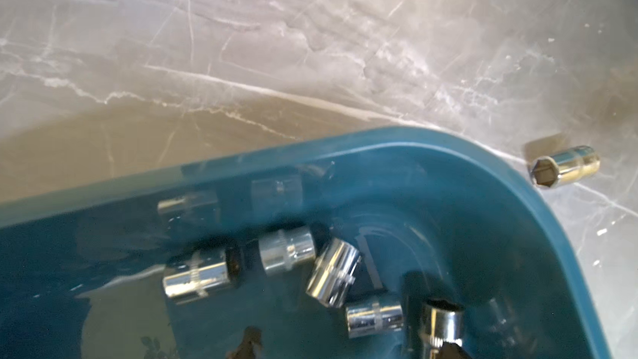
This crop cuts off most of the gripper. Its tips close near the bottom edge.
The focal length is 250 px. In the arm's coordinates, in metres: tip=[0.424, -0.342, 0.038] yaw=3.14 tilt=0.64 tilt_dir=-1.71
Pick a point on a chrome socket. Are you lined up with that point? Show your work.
Chrome socket: pixel (439, 327)
Going straight down, the gripper lands at: (339, 337)
Error right in the picture ≈ 0.042 m
Error up in the picture ≈ 0.007 m
Picture right, in the arm's axes = (cos(yaw), sin(yaw)) = (cos(3.14), sin(3.14)) = (-1.000, 0.002)
Picture up, in the arm's axes = (-sin(yaw), cos(yaw)) = (-0.002, -1.000)
Move = error right × picture right + error up × picture up = 0.042 × (-1.000, 0.002) + 0.007 × (-0.002, -1.000) = (-0.042, -0.007) m
Target = tip + move = (0.424, -0.342) + (-0.042, -0.007) = (0.382, -0.349) m
Length of the move = √((-0.042)² + (-0.007)²) = 0.043 m
Lined up (within 0.02 m)? 0.043 ≥ 0.02, so no
